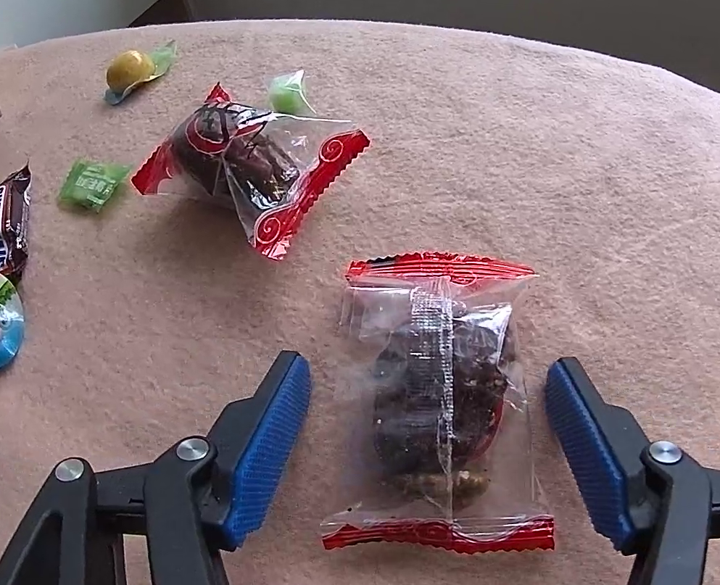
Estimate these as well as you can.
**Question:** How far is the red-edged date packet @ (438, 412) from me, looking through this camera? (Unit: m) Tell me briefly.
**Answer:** Depth: 0.093m.

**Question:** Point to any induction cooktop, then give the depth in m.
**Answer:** I can't find the induction cooktop in this picture.

